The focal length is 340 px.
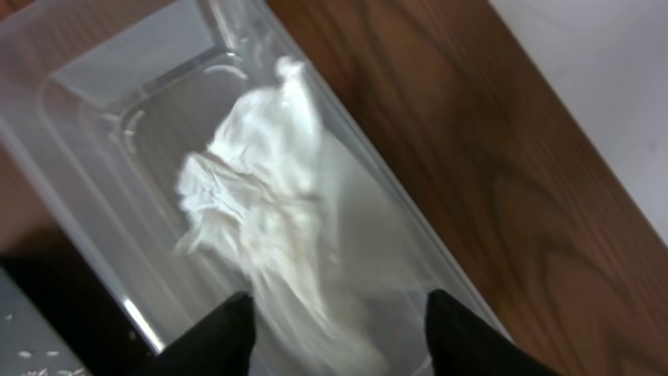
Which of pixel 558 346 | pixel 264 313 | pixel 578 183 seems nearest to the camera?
pixel 264 313

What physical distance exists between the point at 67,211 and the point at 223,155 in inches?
4.73

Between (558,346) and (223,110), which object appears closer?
(223,110)

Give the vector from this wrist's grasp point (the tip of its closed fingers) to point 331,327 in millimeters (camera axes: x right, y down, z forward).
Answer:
(-3, 68, 154)

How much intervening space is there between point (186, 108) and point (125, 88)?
0.04 meters

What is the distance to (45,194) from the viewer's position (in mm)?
238

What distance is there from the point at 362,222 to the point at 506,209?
0.439ft

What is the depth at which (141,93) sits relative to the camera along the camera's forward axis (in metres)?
0.25

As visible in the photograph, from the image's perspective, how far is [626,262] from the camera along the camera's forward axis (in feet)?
1.00

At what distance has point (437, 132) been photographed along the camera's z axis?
0.29 m

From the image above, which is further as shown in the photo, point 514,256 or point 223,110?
point 514,256

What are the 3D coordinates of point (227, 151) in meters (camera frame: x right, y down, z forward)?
(-0.076, -0.026, 0.236)

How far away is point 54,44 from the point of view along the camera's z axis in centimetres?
25.1

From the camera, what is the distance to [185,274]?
0.25m

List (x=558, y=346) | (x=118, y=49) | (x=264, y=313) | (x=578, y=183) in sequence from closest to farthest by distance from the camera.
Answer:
1. (x=118, y=49)
2. (x=264, y=313)
3. (x=558, y=346)
4. (x=578, y=183)

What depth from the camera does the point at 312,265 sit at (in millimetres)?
238

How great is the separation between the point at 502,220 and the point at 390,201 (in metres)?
0.10

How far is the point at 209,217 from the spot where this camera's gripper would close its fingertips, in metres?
0.16

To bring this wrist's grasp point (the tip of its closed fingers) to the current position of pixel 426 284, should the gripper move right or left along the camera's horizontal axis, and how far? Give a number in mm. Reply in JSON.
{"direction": "right", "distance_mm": 72}

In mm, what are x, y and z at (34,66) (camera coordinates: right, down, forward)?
(-222, -90, 247)

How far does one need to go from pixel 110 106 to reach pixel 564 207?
382 millimetres

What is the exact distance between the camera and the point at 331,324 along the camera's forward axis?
0.816ft

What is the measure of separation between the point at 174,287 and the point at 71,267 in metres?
0.07

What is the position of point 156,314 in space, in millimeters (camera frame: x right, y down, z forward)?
(-129, 90, 240)

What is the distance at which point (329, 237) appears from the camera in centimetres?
24.1

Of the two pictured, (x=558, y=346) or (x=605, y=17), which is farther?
(x=558, y=346)

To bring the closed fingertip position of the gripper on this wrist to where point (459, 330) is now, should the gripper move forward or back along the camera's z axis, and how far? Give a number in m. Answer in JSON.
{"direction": "back", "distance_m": 0.025}
